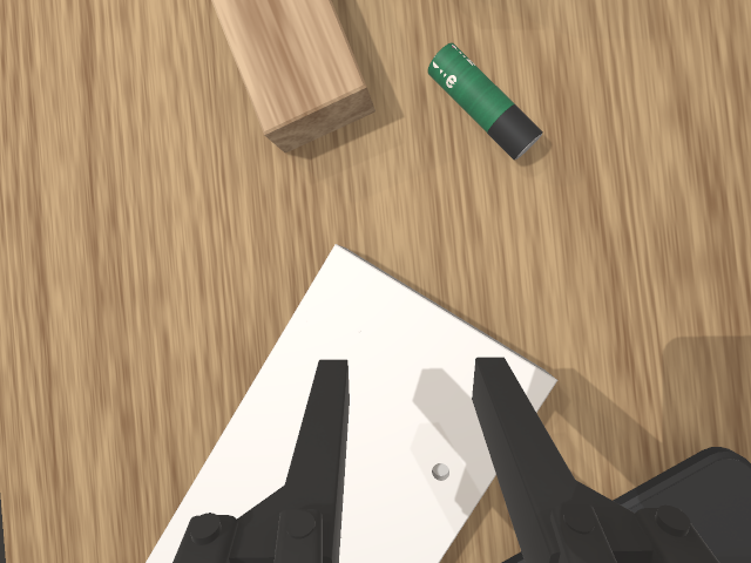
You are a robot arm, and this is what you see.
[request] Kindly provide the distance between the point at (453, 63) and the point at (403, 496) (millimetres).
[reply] 164
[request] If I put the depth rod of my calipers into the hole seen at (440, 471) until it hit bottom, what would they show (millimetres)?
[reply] 4
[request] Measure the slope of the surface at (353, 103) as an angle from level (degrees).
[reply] 90
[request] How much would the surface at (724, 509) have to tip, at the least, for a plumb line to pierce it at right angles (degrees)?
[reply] 0
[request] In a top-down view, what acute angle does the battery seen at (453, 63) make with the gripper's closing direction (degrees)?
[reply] 48
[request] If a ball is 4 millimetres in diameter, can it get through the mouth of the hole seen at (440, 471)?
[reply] Yes.
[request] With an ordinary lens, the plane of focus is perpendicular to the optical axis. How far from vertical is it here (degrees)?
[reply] 82
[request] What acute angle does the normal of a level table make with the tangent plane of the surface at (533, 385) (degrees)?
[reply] 90
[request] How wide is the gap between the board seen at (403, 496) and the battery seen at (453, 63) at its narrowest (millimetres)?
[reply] 64
